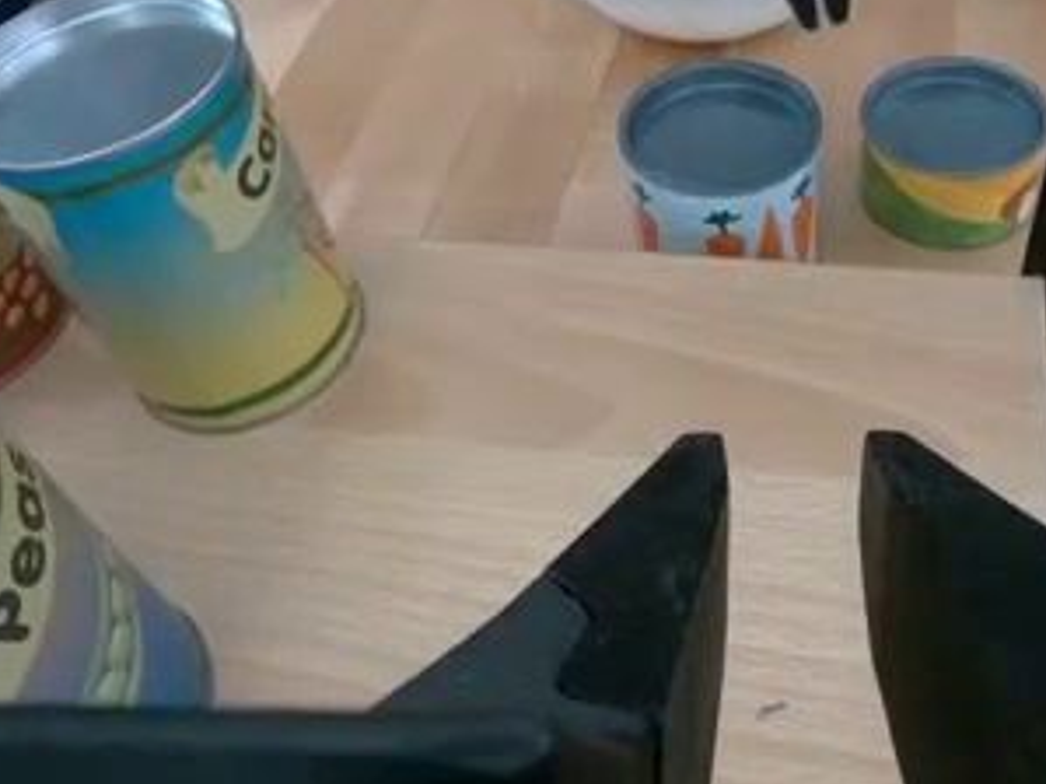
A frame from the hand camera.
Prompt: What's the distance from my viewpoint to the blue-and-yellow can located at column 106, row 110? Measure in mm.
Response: 253

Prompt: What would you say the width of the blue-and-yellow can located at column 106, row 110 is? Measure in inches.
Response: 2.4

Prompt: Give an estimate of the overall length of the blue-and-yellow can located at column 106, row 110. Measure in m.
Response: 0.114

